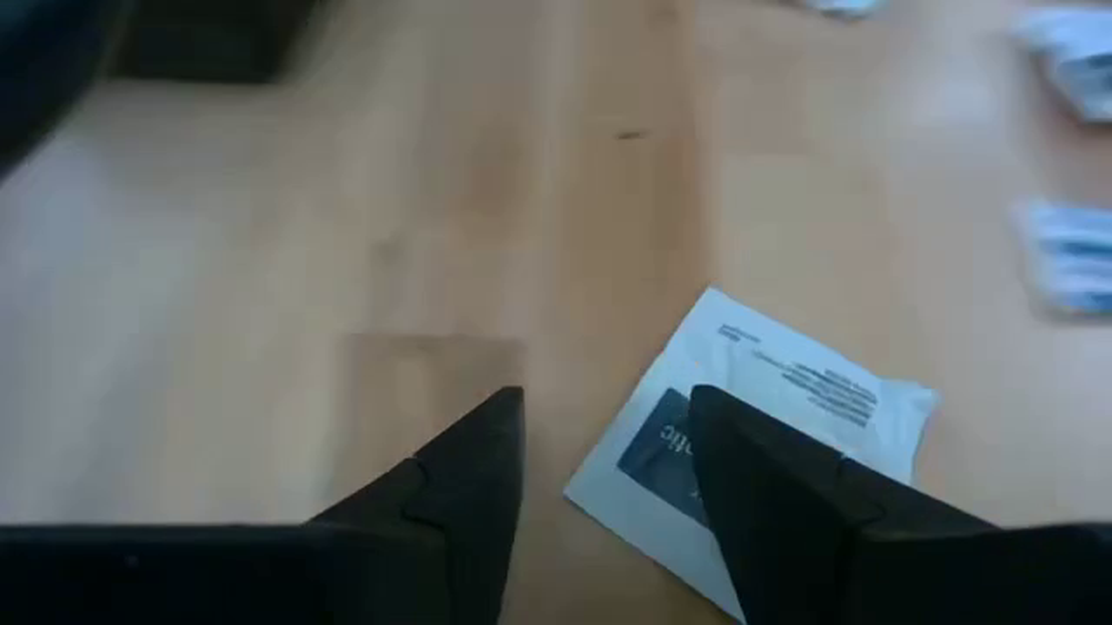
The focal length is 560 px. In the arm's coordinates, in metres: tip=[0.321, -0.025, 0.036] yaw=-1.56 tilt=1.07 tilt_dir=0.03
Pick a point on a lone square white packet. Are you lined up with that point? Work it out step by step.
Lone square white packet: pixel (747, 361)
Going straight down, the gripper lands at: (610, 429)
Gap right in the picture ≈ 0.031 m
Gap up in the picture ≈ 0.015 m
Picture right, in the arm's axes = (cos(yaw), sin(yaw)) = (cos(-1.56), sin(-1.56)) = (0.011, -1.000)
Picture up, in the arm's axes = (-sin(yaw), cos(yaw)) = (1.000, 0.011)
Move = gap right × picture right + gap up × picture up = 0.031 × (0.011, -1.000) + 0.015 × (1.000, 0.011) = (0.015, -0.031) m
Target = tip + move = (0.321, -0.025) + (0.015, -0.031) = (0.336, -0.056) m
Length of the move = √(0.015² + (-0.031)²) = 0.034 m
Lined up (within 0.02 m)? 0.034 ≥ 0.02, so no
